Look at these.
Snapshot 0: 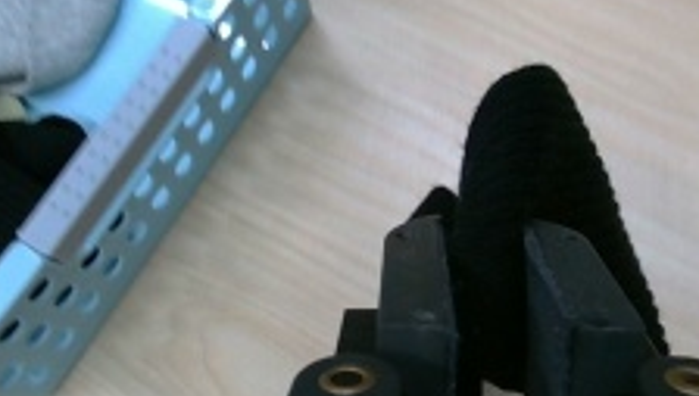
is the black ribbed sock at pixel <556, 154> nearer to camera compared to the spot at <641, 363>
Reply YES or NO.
NO
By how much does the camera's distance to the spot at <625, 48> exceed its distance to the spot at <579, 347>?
20.3 centimeters
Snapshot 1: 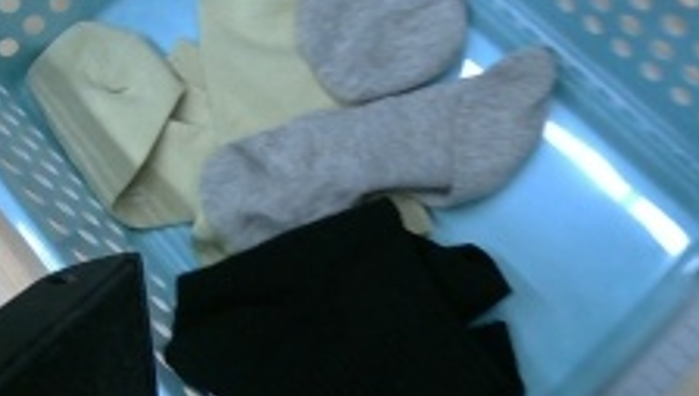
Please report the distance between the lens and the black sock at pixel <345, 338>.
22.4 centimeters
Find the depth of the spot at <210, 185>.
27.0 centimeters
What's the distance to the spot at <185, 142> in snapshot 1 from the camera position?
30.2 centimeters
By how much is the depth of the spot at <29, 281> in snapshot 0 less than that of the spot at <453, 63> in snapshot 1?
10.2 centimeters
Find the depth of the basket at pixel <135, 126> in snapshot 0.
20.0 centimeters
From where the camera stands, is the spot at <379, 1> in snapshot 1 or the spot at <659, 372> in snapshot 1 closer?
the spot at <659, 372> in snapshot 1
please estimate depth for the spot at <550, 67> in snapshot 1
26.8 centimeters
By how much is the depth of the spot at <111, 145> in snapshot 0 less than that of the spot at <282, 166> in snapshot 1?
7.7 centimeters
